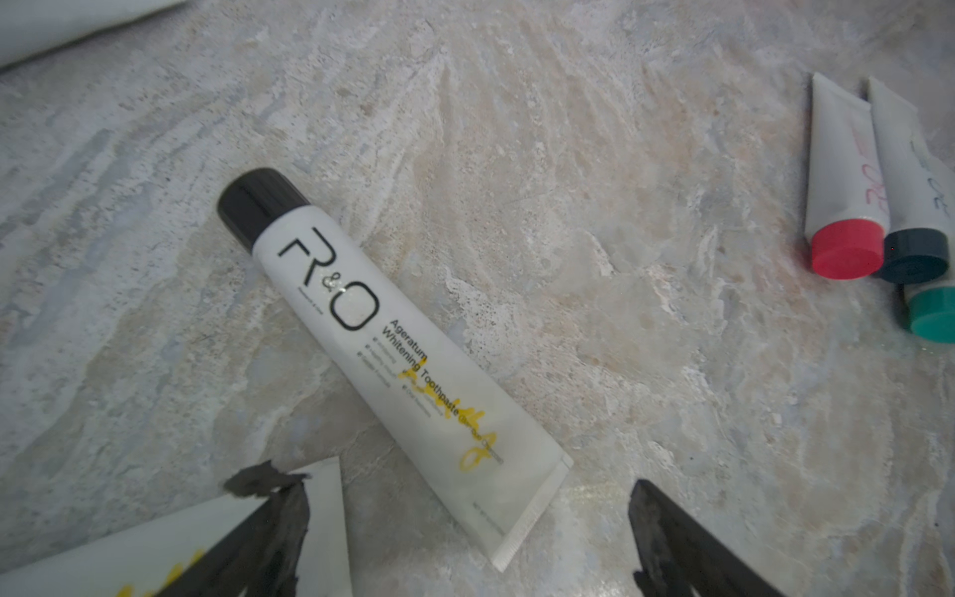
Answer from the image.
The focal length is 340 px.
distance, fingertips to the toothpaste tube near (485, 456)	1.6 cm
